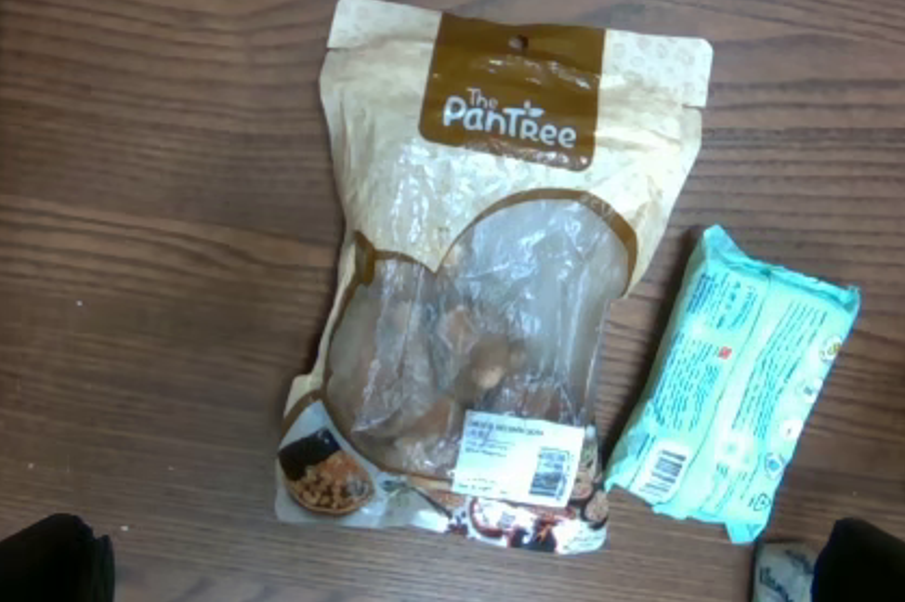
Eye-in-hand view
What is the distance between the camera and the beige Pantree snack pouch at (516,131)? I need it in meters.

Its depth is about 0.280 m.

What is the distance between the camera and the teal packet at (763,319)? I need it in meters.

Its depth is about 0.292 m.

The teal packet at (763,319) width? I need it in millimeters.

About 71 mm.

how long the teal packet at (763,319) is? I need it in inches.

4.6 in.

